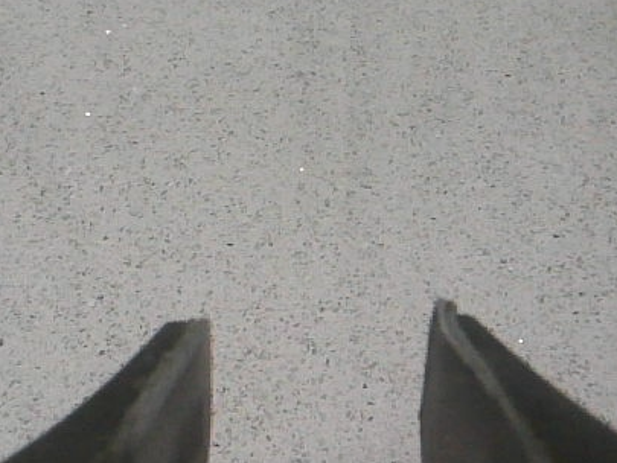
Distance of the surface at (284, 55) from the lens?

46.5 centimetres

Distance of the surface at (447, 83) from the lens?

44.4 centimetres

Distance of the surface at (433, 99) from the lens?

43.7 centimetres

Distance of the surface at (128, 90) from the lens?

45.3 centimetres

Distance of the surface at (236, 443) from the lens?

32.3 centimetres

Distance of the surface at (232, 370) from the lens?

34.2 centimetres

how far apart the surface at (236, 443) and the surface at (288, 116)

19.3 centimetres

